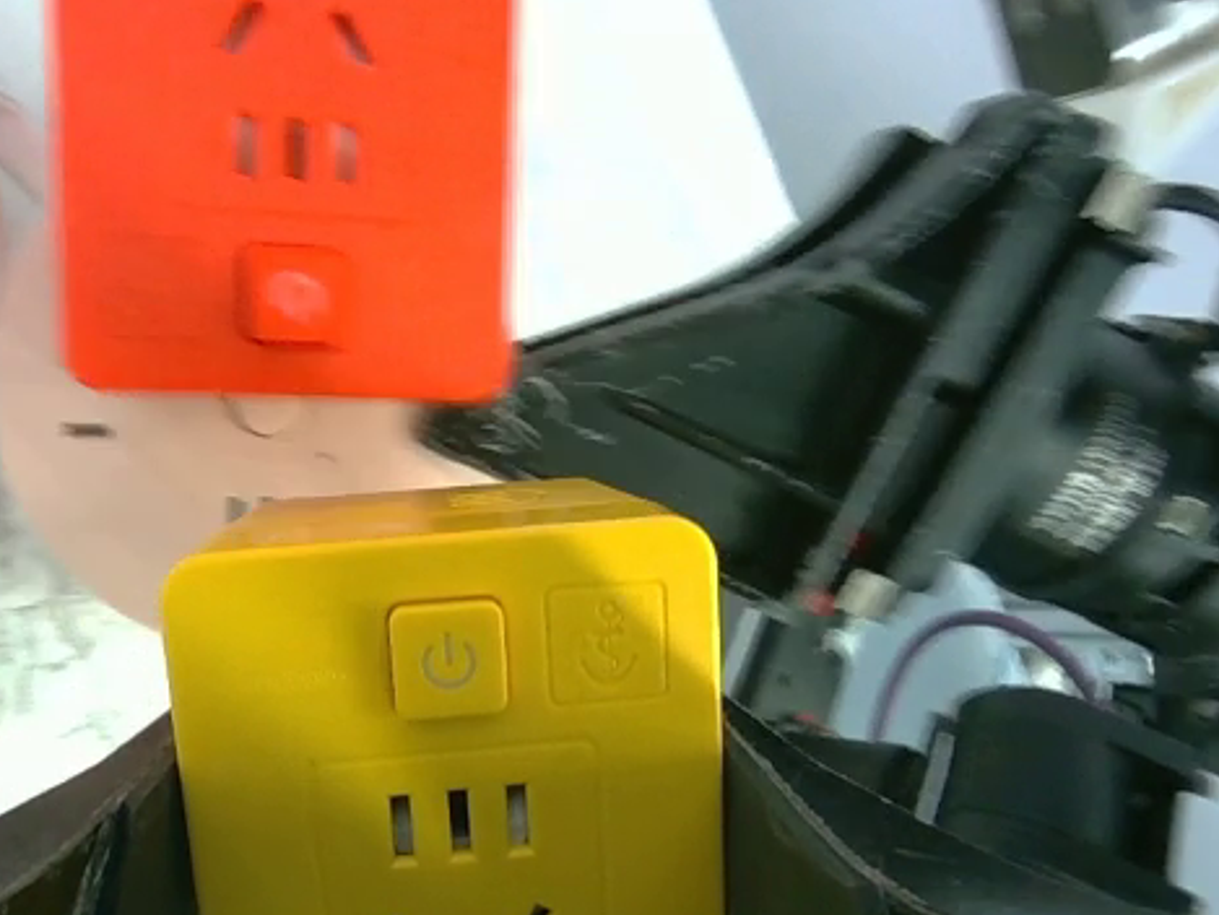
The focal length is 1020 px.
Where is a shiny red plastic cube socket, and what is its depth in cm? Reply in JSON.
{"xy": [279, 159], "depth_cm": 13.0}
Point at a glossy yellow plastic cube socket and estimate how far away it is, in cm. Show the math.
Location: (448, 783)
Edge pixels: (184, 790), (720, 746)
Size in pixels = sqrt((720 - 184)^2 + (790 - 746)^2) = 538 px
Actual size ≈ 5.7 cm
Depth = focal length * actual size / size in pixels = 1020 * 5.7 / 538 = 10.8 cm
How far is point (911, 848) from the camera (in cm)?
8.9
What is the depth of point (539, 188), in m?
0.334
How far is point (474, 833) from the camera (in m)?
0.107
